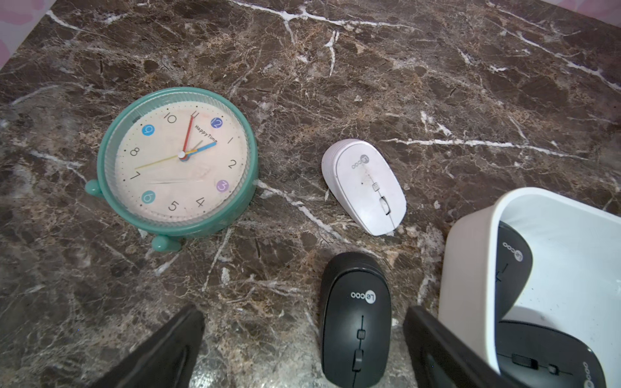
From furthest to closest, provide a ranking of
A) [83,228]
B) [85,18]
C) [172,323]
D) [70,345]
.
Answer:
[85,18] → [83,228] → [70,345] → [172,323]

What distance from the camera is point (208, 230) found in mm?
180

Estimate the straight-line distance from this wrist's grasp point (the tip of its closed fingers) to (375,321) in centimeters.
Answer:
10.3

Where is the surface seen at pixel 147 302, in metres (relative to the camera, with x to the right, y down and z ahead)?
(-0.130, 0.085, 0.181)

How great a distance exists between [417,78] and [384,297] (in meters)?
0.26

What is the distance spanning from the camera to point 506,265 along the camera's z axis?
19.2cm

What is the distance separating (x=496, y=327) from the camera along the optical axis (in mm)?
192

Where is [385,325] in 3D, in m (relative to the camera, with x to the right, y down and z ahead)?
(0.065, 0.098, 0.173)

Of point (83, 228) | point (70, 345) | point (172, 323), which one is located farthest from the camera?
point (83, 228)

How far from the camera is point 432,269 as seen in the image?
0.711ft

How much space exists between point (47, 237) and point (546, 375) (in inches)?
16.80

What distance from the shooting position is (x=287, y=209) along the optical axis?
0.710 ft

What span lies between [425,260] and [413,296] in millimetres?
36

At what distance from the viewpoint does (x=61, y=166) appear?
203mm

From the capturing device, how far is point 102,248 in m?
0.19

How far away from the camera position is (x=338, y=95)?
26.2 centimetres

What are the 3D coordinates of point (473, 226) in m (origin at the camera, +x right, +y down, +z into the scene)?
(0.146, 0.027, 0.187)

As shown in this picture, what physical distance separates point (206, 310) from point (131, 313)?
2.33 inches

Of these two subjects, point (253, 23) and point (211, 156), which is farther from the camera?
point (253, 23)

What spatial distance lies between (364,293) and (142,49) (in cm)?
33.5

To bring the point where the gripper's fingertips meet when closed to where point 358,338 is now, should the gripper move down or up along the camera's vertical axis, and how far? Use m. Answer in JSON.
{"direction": "down", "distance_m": 0.054}

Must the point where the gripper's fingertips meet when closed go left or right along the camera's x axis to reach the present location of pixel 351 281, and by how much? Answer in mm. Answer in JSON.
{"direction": "right", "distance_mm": 38}

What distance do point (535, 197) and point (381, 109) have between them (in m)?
0.16

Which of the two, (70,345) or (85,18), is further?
(85,18)

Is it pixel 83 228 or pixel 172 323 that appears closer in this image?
pixel 172 323

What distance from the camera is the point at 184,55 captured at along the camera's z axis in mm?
252

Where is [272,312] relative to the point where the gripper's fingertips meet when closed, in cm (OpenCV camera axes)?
(-2.7, 4.7, 9.4)
